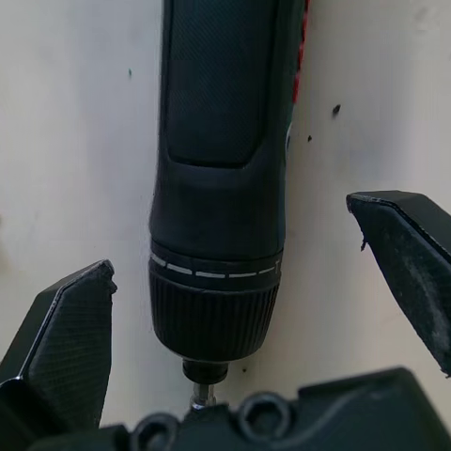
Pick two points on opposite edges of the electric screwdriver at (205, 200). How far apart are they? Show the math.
True span ≈ 3.8 cm
Endpoints: (154, 197), (284, 207)
Span in the image = sqrt((284 - 154)^2 + (207 - 197)^2) = 130 px
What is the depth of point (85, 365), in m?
0.081
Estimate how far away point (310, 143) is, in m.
0.126
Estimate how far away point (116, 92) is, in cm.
13.6
